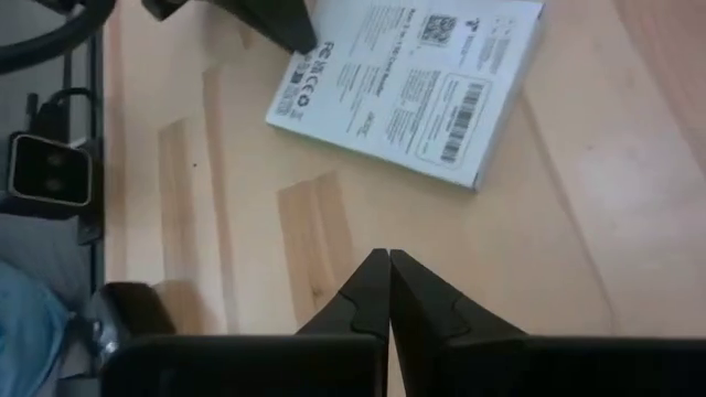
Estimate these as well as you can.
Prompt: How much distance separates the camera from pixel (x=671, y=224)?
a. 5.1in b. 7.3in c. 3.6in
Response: a

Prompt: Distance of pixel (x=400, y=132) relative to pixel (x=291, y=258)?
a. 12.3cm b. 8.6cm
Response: b

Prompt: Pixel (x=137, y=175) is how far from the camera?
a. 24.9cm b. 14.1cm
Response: a

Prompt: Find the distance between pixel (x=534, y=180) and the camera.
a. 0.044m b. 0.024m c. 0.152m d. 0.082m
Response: c

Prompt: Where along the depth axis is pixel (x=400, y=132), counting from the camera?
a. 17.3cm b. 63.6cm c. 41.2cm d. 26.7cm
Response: a

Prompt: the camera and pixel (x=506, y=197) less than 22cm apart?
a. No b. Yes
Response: b

